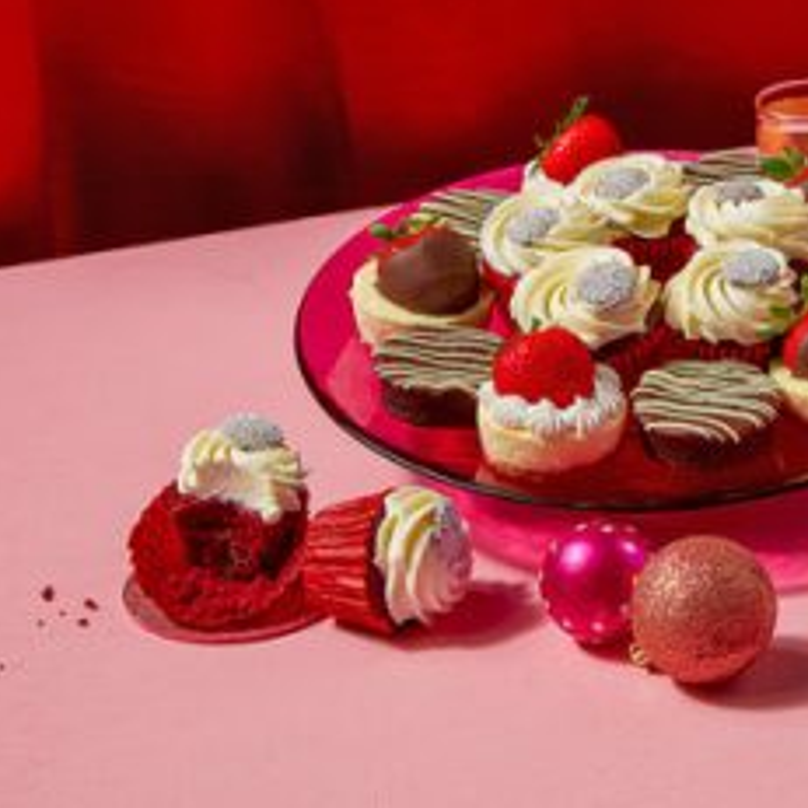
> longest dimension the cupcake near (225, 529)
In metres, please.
Approximately 0.10 meters
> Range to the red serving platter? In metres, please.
Approximately 1.48 meters
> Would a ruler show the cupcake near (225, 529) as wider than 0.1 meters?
No
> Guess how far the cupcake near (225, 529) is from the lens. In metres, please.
Approximately 1.43 meters
